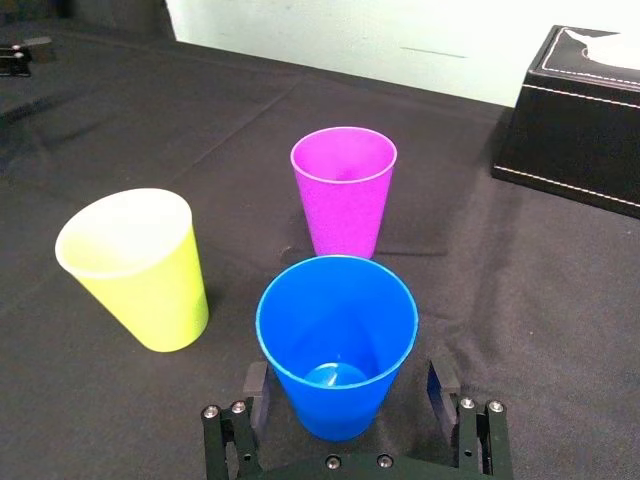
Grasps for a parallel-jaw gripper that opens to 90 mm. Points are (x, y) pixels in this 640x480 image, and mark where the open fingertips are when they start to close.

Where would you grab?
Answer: [[61, 305], [218, 235]]

